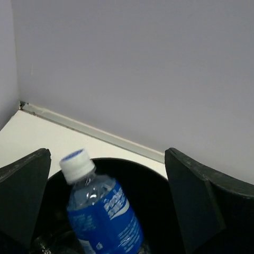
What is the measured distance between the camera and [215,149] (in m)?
0.572

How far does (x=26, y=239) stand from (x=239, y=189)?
10.8cm

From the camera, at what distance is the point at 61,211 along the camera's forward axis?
10.12 inches

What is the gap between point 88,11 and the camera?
15.71 inches

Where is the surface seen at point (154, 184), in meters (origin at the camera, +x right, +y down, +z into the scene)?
(0.034, 0.070, 0.254)

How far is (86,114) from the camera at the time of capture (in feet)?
1.909

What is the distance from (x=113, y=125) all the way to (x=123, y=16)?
11.27 inches

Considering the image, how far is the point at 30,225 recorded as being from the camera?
4.47 inches

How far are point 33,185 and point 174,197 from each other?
86mm

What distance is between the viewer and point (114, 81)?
1.615 ft

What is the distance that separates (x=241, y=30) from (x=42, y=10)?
38.2 centimetres

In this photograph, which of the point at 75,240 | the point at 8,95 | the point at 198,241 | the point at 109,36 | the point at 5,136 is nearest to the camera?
the point at 198,241

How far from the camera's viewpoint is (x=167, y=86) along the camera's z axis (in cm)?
47.4

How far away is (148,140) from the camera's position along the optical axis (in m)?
0.600

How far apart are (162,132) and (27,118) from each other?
0.372 m

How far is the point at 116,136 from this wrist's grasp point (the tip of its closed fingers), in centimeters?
46.5

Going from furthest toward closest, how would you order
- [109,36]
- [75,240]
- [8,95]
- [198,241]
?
[8,95]
[109,36]
[75,240]
[198,241]

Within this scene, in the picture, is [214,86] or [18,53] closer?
[214,86]

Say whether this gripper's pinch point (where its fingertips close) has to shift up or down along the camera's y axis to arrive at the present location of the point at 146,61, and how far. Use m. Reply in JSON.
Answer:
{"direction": "up", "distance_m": 0.157}

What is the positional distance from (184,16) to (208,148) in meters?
0.346

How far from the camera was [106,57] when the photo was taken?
1.497 feet

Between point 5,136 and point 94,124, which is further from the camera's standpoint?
point 94,124

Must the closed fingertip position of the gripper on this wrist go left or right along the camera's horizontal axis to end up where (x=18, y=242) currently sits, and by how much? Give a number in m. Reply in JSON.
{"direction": "left", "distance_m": 0.040}

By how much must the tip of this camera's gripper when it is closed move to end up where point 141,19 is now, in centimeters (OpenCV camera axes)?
(4.1, -22.0, 24.3)

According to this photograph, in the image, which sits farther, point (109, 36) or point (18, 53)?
point (18, 53)

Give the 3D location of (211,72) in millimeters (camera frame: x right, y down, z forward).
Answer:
(173, -112, 434)

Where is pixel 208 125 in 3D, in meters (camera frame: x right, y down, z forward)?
(0.202, -0.004, 0.524)
